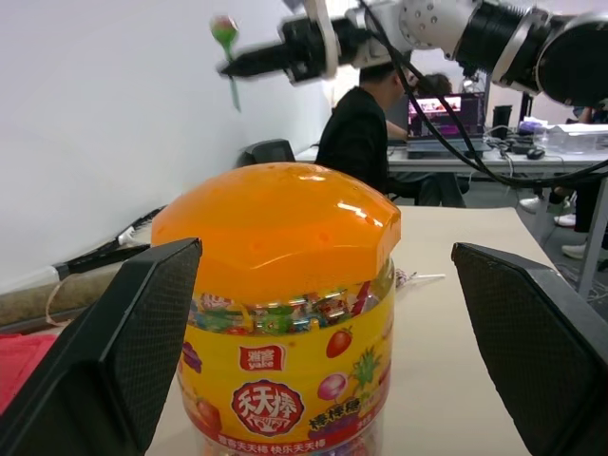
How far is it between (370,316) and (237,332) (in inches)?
2.33

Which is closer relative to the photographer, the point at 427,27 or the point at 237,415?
the point at 237,415

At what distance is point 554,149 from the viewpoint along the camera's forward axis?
1.406 meters

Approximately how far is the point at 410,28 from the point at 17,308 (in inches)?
21.74

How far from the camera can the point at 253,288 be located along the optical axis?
0.475 feet

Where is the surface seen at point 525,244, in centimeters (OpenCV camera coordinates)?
(35.6, 2.5, 59.3)

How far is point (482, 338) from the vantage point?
0.293 feet

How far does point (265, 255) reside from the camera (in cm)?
14.3

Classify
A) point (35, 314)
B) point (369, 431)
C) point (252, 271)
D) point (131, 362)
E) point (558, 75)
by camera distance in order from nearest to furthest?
point (131, 362)
point (252, 271)
point (369, 431)
point (558, 75)
point (35, 314)

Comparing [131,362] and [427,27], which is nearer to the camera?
[131,362]

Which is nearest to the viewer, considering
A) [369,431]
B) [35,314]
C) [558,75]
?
[369,431]

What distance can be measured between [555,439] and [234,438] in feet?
0.494

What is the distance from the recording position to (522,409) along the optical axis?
0.072m

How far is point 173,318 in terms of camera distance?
0.081 m

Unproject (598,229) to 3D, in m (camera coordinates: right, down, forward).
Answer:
(1.072, 0.001, 1.337)

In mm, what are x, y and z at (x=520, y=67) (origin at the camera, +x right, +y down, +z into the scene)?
(193, -142, 328)

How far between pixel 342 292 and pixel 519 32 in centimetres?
30.3

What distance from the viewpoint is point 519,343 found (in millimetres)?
73

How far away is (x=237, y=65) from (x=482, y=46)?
225mm

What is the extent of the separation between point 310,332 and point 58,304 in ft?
1.467

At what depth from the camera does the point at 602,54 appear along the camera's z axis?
281 mm

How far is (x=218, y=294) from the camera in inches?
5.92

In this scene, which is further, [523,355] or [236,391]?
[236,391]
